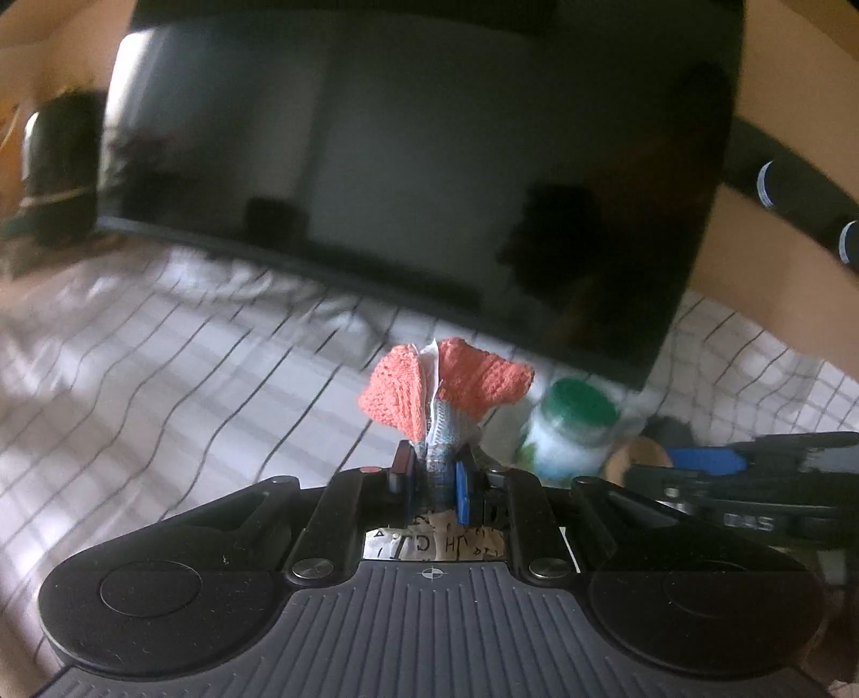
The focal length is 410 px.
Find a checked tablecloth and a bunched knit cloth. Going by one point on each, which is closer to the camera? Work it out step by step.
Checked tablecloth: pixel (160, 387), depth: about 29.0 cm
Bunched knit cloth: pixel (456, 381), depth: about 15.4 cm
Compare the depths: 15.4 < 29.0
Closer: bunched knit cloth
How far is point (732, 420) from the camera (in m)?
0.42
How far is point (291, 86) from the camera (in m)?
0.30
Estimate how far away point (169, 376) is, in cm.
29.9
